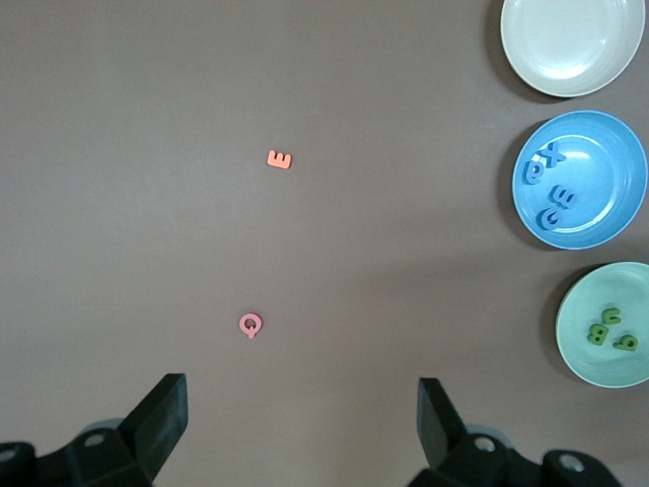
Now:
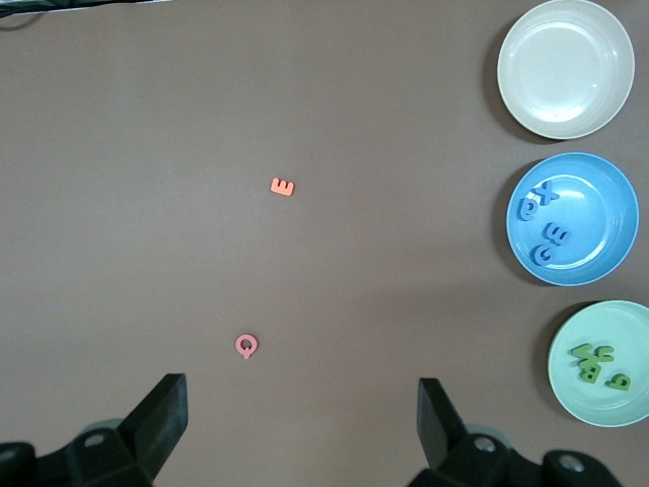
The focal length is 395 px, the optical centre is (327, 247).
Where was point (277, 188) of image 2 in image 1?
[274, 161]
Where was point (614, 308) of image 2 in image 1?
[621, 270]
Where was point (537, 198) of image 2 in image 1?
[544, 160]
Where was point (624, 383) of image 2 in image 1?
[631, 343]
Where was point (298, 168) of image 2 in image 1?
[295, 139]
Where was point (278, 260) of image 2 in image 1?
[278, 236]
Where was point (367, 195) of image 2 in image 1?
[368, 164]
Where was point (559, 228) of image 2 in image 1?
[566, 191]
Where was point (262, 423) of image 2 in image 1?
[270, 401]
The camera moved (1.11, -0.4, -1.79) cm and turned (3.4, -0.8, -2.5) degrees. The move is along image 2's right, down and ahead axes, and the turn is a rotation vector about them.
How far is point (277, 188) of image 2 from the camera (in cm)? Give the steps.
Match in image 1: (274, 161)
Lens distortion: small
With the camera's turn undone = (274, 161) rotated by (-3.4, 0.8, 2.5) degrees = (283, 183)
Shift in x = 283 − 277 = 6 px, too small to triangulate
Depth ≈ 59.2 cm
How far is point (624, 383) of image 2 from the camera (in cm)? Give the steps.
Match in image 1: (631, 343)
Lens distortion: small
With the camera's turn undone = (631, 343) rotated by (-3.4, 0.8, 2.5) degrees = (640, 383)
Shift in x = 640 − 624 = 16 px
Pixels from centre = 640 − 327 = 313 px
Depth = (focal length × move right − pixels from centre × move ahead) ÷ shift = (395 × 1.11 − 313 × (-1.79)) ÷ 16 = (438.45 − (-560.27)) ÷ 16 = 998.72 ÷ 16 = 62.4 cm
